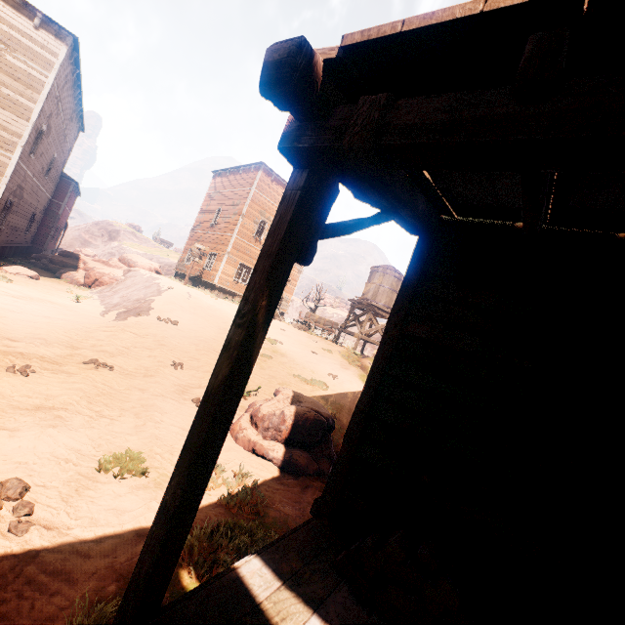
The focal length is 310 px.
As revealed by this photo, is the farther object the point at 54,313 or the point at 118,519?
the point at 54,313

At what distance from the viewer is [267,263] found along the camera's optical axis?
5.55 ft

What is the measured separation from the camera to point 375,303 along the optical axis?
2100 cm

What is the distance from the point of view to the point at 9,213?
15859 millimetres

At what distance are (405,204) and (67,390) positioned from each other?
6.67 metres

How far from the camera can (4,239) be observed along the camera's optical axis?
17.1 metres

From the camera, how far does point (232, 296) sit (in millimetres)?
25609

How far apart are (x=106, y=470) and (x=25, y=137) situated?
56.3ft

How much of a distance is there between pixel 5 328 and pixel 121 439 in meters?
5.62

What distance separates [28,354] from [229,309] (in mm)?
12083

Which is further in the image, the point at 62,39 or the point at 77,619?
the point at 62,39

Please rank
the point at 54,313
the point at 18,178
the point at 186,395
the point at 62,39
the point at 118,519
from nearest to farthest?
1. the point at 118,519
2. the point at 186,395
3. the point at 54,313
4. the point at 62,39
5. the point at 18,178

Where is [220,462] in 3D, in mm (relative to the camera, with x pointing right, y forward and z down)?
(-1586, 5371, 2576)

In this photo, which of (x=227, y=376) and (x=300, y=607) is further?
(x=300, y=607)

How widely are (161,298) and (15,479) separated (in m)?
12.7

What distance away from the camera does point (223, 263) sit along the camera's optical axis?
24.2 meters

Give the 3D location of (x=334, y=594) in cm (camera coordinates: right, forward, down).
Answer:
(15, 214, 193)

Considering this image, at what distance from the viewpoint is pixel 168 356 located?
9664mm

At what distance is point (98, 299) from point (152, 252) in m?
41.4

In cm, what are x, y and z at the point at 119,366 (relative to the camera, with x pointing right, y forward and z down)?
(-492, 797, 138)

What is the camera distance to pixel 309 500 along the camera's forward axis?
5.20m

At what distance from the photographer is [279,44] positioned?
1224mm

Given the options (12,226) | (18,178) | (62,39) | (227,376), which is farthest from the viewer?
(12,226)
